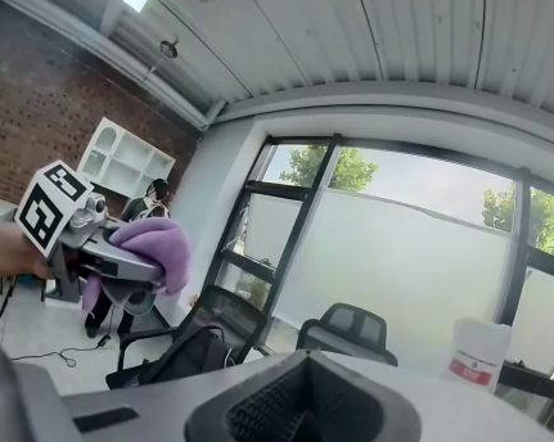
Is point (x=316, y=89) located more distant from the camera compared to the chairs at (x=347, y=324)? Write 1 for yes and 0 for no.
1
